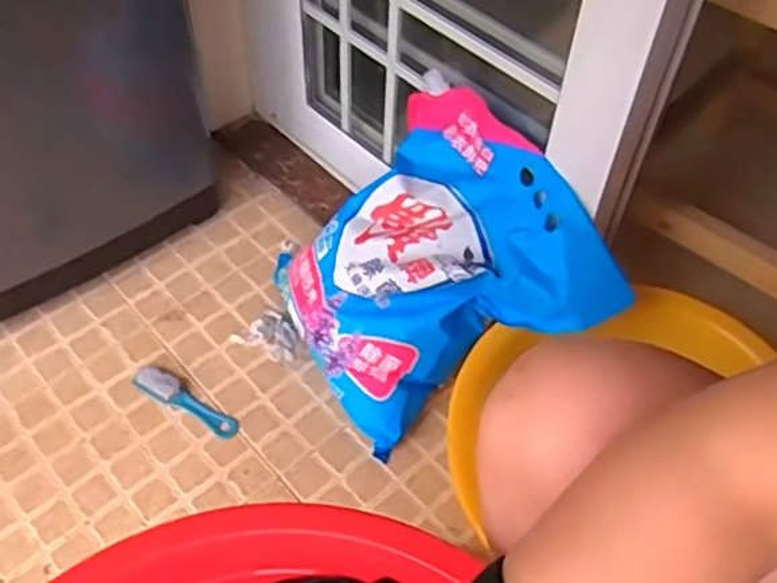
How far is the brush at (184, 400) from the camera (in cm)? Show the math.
Opposite edges: (137, 370), (239, 431)
Real size parallel to the image plane ≈ 15.0 cm
Size in the image = √((239 - 137)² + (431 - 370)²) = 119 px
Focal length ≈ 770 px
Distance = focal length × real size / size in the image = 770 × 15.0 / 119 = 97.1 cm
